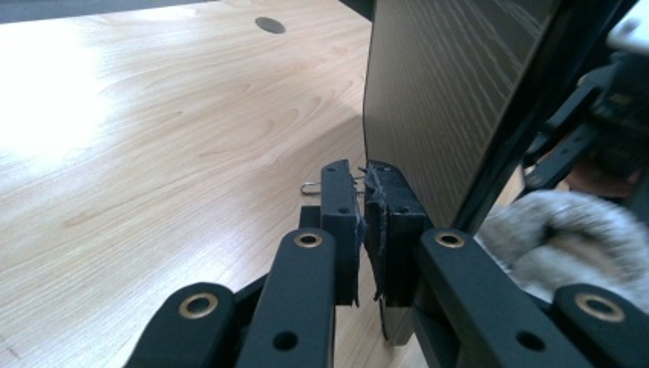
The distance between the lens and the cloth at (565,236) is 13.4cm.
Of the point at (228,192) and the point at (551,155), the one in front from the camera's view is the point at (551,155).
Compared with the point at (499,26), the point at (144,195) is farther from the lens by 18.2cm.
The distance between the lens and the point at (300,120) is 39.2cm.
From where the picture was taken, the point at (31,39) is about 33.3cm away.
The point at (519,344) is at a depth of 4.9cm.
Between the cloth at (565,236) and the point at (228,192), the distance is 24.2cm.
